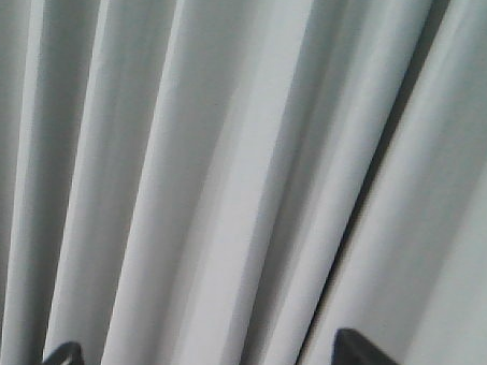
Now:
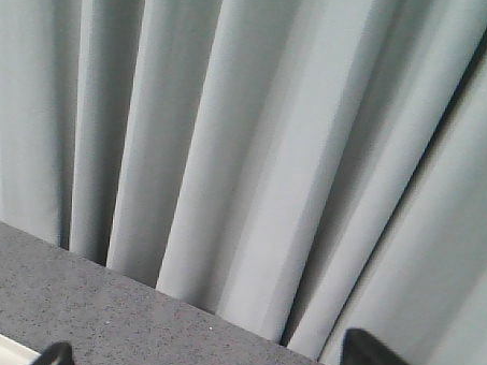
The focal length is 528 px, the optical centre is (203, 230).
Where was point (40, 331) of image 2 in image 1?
out of view
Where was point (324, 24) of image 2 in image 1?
[234, 166]
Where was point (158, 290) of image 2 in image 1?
out of view
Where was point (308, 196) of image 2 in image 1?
[232, 316]
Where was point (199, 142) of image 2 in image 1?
[129, 268]
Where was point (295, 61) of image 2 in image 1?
[212, 196]
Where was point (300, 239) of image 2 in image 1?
[228, 357]
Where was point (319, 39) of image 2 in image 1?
[231, 178]
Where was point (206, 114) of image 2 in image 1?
[135, 243]
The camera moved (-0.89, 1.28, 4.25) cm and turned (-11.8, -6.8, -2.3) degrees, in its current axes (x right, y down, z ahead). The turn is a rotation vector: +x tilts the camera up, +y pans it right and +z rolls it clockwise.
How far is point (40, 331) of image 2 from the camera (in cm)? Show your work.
In image 1: out of view, so can't triangulate
Depth ≈ 61.9 cm
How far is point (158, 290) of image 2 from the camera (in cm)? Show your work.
In image 1: out of view, so can't triangulate
Depth ≈ 75.0 cm
